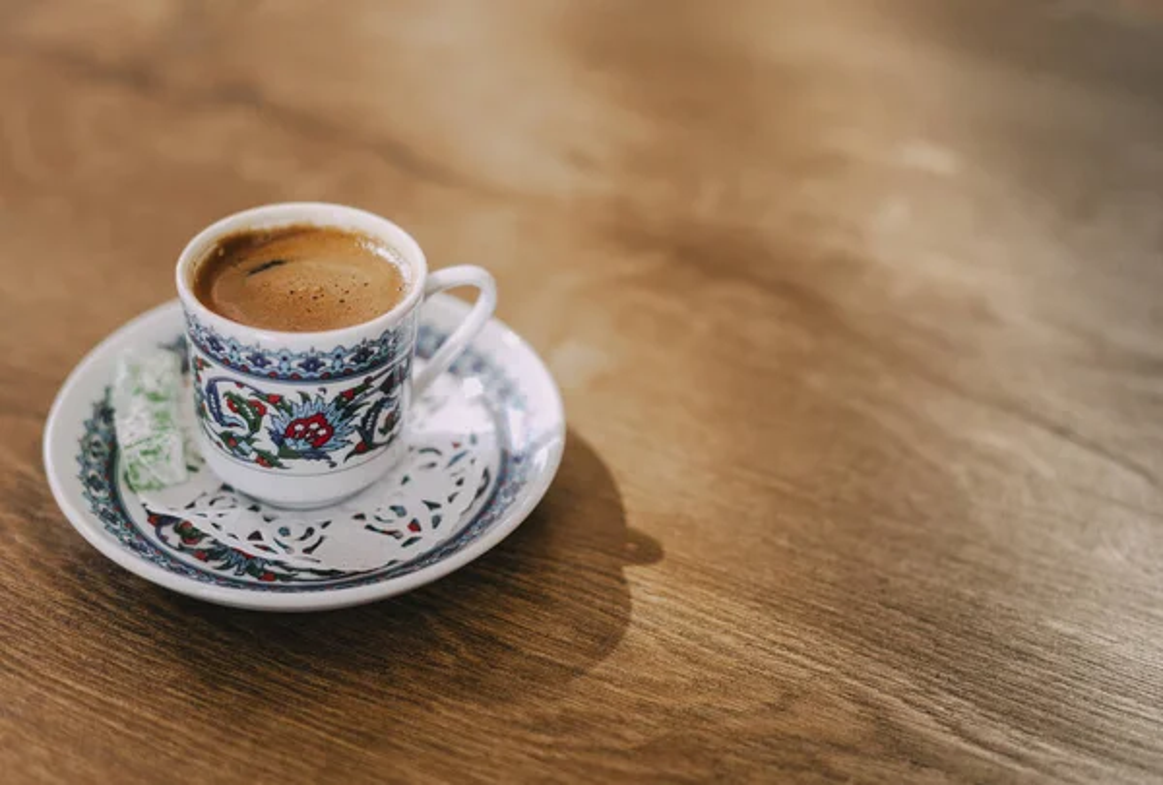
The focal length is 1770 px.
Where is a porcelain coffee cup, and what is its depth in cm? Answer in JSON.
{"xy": [316, 375], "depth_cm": 39.8}
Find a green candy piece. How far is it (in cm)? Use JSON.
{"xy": [150, 417], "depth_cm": 42.2}
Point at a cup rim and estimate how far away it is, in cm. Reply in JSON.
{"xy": [318, 219], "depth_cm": 44.3}
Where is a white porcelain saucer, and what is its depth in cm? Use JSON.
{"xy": [340, 543], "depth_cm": 40.8}
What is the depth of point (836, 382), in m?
0.49
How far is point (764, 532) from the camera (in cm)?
43.1
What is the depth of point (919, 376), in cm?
49.6
